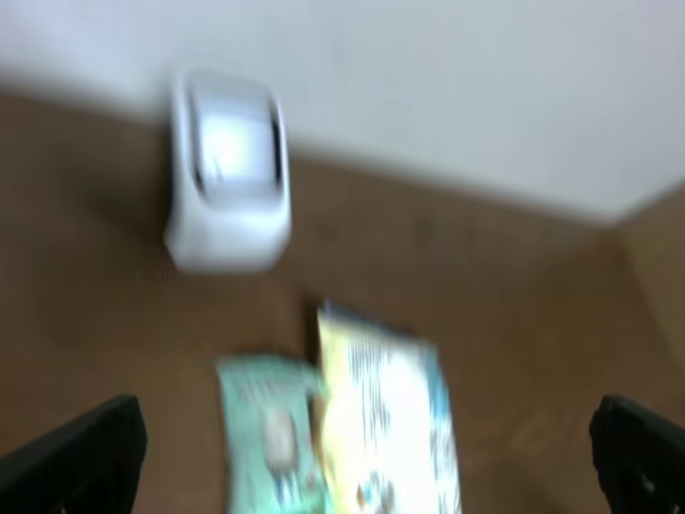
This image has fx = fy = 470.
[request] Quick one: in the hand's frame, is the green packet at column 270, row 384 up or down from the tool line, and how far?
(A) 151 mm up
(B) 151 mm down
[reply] (B) 151 mm down
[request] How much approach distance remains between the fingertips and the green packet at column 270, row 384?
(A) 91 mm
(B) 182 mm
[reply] (B) 182 mm
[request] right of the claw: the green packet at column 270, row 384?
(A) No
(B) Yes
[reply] (A) No
